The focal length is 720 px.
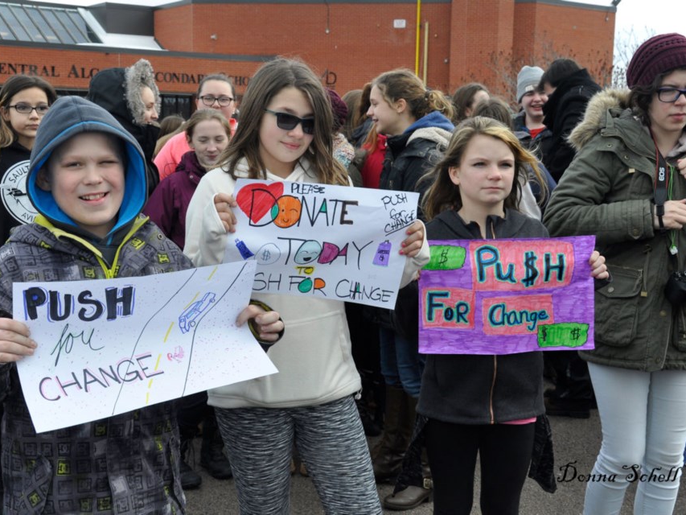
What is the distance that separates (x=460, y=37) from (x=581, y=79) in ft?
104

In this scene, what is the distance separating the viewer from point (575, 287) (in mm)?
3017

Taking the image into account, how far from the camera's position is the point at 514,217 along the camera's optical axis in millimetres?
3101

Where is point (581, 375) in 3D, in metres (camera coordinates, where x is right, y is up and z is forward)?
(1.85, -0.92, 5.65)

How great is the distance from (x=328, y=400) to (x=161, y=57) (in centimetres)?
3243

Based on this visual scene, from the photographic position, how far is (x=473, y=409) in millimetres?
2806

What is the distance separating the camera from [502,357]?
2.92 meters

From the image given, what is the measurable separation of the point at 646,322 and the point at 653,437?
51 cm

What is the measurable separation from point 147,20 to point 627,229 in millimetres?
40731

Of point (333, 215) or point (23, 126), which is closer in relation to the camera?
point (333, 215)

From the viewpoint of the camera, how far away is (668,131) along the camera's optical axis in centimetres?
323

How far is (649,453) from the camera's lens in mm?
3180

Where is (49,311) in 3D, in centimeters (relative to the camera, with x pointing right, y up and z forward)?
(-83, -15, 203)

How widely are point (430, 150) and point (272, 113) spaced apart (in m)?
1.74

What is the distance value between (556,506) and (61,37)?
120 ft

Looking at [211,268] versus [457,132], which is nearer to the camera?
[211,268]

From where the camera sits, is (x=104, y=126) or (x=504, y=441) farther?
(x=504, y=441)

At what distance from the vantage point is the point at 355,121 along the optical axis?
6.56m

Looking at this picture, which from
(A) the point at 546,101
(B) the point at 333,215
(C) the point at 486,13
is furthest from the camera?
(C) the point at 486,13

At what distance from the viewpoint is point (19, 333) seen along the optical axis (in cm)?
198

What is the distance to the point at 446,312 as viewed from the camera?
2960 mm

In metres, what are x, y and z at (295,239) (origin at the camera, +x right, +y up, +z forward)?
(-0.18, 0.07, 2.67)

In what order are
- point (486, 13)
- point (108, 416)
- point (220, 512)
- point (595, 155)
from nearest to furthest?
point (108, 416)
point (595, 155)
point (220, 512)
point (486, 13)
